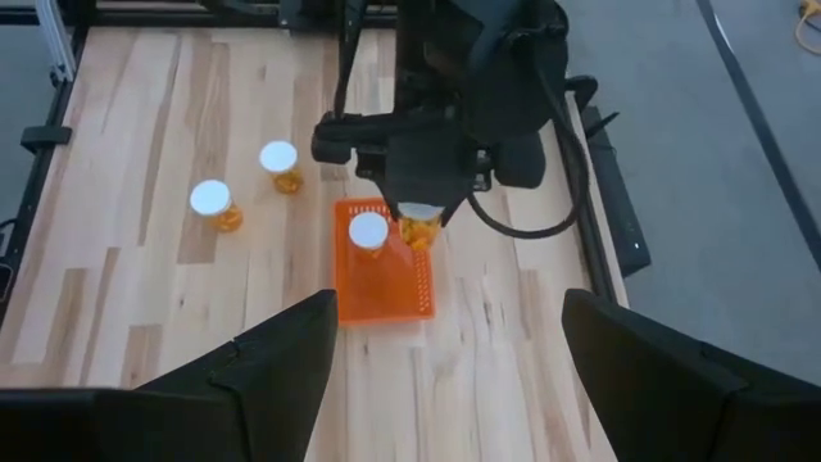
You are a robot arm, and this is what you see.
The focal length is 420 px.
- If a robot planned a grasp for the white cap @ x=368, y=223 assuming it was the size of the orange basket @ x=382, y=282, would it overestimate or underestimate the object's width?
- Overestimate.
- If the length of the white cap @ x=368, y=223 is found by multiplying the length of the orange basket @ x=382, y=282 by some factor, would a factor smaller than 1 be wrong?
- No.
